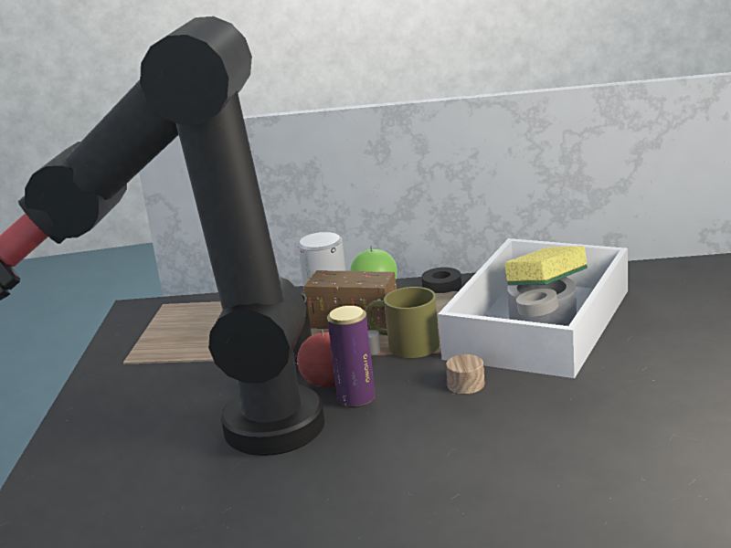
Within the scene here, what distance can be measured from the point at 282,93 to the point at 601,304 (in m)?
2.724

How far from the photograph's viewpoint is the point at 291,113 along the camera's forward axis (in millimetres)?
2094

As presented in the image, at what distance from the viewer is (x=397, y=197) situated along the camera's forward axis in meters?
2.151

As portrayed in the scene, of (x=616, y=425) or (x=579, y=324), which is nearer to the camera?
(x=616, y=425)

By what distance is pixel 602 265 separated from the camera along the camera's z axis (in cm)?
171.0

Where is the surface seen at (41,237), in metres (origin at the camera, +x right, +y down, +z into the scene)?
(-0.441, -0.049, 1.445)

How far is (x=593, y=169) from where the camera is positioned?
211.2cm

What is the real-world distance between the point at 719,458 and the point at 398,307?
0.539 m

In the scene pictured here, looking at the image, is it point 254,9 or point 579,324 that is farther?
point 254,9

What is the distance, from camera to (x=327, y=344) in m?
1.491

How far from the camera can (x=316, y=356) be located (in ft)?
4.869

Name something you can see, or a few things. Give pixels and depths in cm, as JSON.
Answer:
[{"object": "can", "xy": [351, 356], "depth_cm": 142.8}, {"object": "cylinder", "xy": [465, 374], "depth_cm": 145.3}]

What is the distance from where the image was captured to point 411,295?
1.615 meters

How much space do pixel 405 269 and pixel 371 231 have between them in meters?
0.110

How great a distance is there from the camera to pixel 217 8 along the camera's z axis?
12.997 ft

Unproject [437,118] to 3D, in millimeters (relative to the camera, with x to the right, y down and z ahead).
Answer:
(141, -306, 2083)

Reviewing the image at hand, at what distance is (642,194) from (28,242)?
1231 millimetres

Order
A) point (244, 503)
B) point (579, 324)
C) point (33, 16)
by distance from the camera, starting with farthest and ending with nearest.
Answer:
point (33, 16) > point (579, 324) > point (244, 503)
